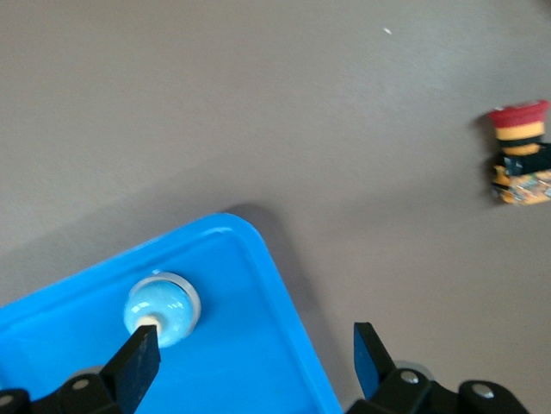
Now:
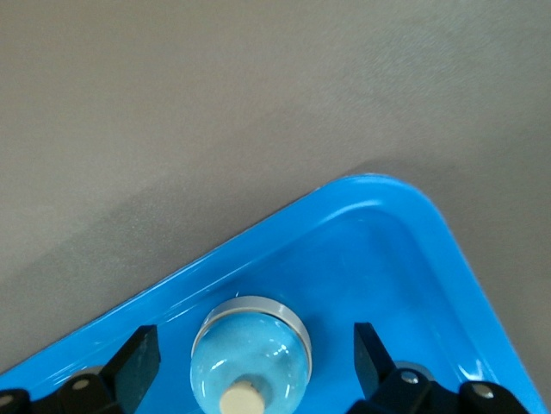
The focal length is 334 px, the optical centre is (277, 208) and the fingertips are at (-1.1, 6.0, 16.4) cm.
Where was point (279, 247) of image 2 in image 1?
[179, 245]
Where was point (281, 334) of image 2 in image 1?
[179, 295]
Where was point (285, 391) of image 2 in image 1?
[176, 327]
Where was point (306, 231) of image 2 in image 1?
[194, 239]
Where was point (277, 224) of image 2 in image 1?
[179, 233]
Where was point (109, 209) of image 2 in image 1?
[89, 211]
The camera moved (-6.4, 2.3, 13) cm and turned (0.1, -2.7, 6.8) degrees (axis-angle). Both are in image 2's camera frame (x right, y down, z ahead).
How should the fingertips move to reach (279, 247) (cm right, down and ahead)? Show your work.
Same point in image 1: (179, 245)
Lens distortion: small
Without the rotation = (179, 245) rotated by (-0.1, 2.7, -6.8) degrees = (201, 255)
Shift in x = 201 - 279 = -78 px
Pixels from centre = 201 - 277 = -76 px
Depth = (focal length × move right - pixels from centre × move ahead) / shift = (334 × (-6.4) - (-76) × 13) / (-78) = (-2137.6 - (-988)) / (-78) = -1149.6 / (-78) = 14.7 cm
Right of the camera = (x - centre x) × depth / focal length = (279 - 277) × 14.7 / 334 = 0.1 cm
Down from the camera = (y - centre y) × depth / focal length = (247 - 208) × 14.7 / 334 = 1.7 cm
From the fingertips = (right, down, depth) - fingertips = (0.1, 1.7, 14.7) - (-1.1, 6.0, 16.4) = (1.2, -4.3, -1.7) cm
Between the fingers? no
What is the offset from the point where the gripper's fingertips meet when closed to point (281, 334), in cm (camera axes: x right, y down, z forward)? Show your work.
Same point in image 1: (179, 295)
Lens distortion: small
Without the rotation = (179, 295) rotated by (-0.1, 2.7, -6.8) degrees = (207, 305)
Shift in x = 207 - 281 = -74 px
Pixels from centre = 207 - 277 = -70 px
Depth = (focal length × move right - pixels from centre × move ahead) / shift = (334 × (-6.4) - (-70) × 13) / (-74) = (-2137.6 - (-910)) / (-74) = -1227.6 / (-74) = 16.6 cm
Right of the camera = (x - centre x) × depth / focal length = (281 - 277) × 16.6 / 334 = 0.2 cm
Down from the camera = (y - centre y) × depth / focal length = (334 - 208) × 16.6 / 334 = 6.3 cm
From the fingertips = (right, down, depth) - fingertips = (0.2, 6.3, 16.6) - (-1.1, 6.0, 16.4) = (1.3, 0.3, 0.2) cm
Between the fingers? yes
